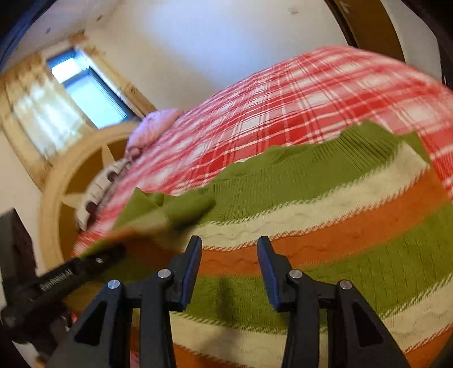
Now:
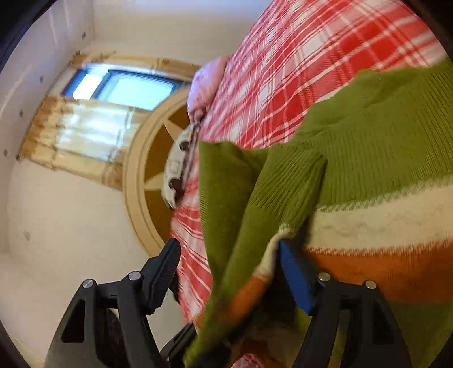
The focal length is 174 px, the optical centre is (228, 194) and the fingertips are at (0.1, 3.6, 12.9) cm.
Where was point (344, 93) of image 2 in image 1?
[255, 158]
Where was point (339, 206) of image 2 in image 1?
[229, 221]
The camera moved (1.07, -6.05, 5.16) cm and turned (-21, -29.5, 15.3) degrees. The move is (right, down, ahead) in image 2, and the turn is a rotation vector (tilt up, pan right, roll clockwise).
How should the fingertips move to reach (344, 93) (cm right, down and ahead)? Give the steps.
In image 1: (255, 158)
Lens distortion: too large to triangulate
Depth: about 12.4 cm
Right of the camera: about 11.8 cm
Down from the camera: about -10.3 cm
From the fingertips = (right, down, depth) - fingertips = (11.8, -10.3, 12.4) - (0.1, 3.6, 12.9) = (11.7, -13.9, -0.5) cm
Would closing now pinch that exact spot? no
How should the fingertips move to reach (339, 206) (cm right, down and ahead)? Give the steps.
In image 1: (229, 221)
Lens distortion: large, but it has little effect on this depth
Without the rotation = (229, 221) rotated by (21, 29.5, -15.3) degrees = (328, 139)
Shift in y = 139 - 206 = -67 px
Pixels from centre = 139 - 194 = -55 px
Depth = (focal length * move down - pixels from centre * move ahead) / shift = (174 * (-6.05) - (-55) * 5.16) / (-67) = (-1052.7 - (-283.8)) / (-67) = -768.9 / (-67) = 11.5 cm
Right of the camera: about 8.6 cm
Down from the camera: about 0.9 cm
From the fingertips = (right, down, depth) - fingertips = (8.6, 0.9, 11.5) - (0.1, 3.6, 12.9) = (8.5, -2.7, -1.4) cm
Would closing now pinch that exact spot? no
